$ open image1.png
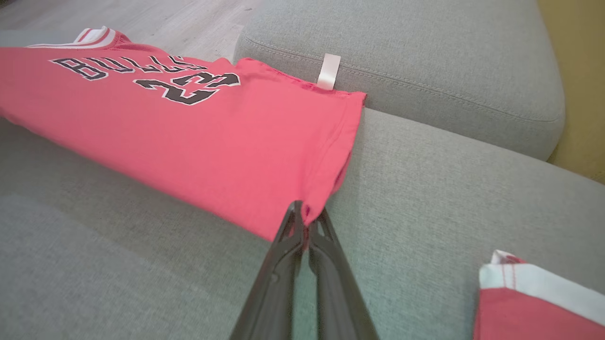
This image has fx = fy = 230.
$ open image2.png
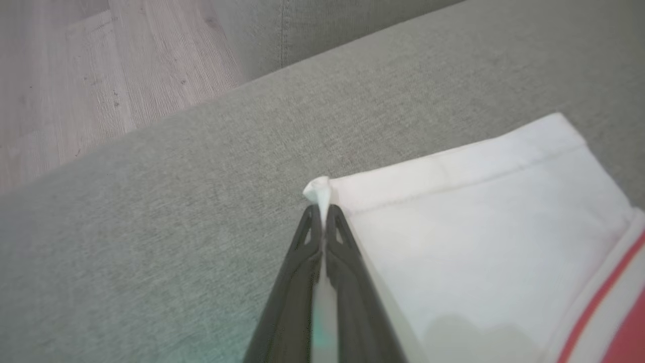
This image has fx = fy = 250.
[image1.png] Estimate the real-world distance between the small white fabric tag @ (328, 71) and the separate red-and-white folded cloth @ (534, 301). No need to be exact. 35 centimeters or so.
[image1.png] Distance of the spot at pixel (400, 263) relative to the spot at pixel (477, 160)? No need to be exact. Close to 15 centimeters.
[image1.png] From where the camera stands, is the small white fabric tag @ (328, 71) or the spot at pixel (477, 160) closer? It looks like the spot at pixel (477, 160) is nearer.
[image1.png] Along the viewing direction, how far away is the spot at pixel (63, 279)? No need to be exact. Close to 14 centimeters.
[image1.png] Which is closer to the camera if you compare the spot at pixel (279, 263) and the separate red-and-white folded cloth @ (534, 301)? Pretty sure it's the spot at pixel (279, 263).
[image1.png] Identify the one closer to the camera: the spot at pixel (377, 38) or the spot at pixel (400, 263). The spot at pixel (400, 263) is the nearer one.
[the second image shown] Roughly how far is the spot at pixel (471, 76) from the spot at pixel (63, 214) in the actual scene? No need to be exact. Estimated: 23 centimeters.
